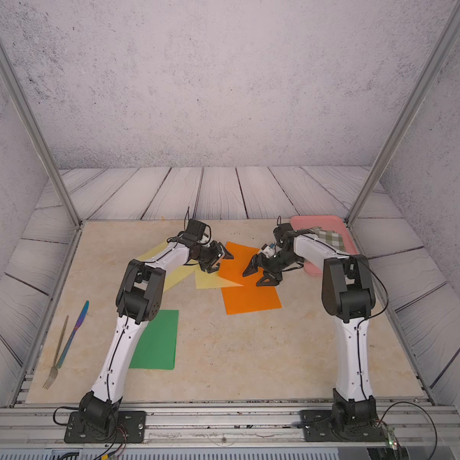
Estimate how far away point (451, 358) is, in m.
0.784
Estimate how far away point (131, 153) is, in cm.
103.9
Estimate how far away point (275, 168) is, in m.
1.088
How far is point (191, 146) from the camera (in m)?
1.020
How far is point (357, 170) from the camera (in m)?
1.087
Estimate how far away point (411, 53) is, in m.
0.802
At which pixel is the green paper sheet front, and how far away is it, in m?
(159, 332), 0.708 m
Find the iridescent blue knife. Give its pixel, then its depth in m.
(82, 315), 0.962 m
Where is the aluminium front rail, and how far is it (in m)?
(174, 431), 0.745 m
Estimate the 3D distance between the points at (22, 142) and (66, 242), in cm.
42.3
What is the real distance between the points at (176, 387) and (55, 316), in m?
0.469
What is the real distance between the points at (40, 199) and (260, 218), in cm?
86.8
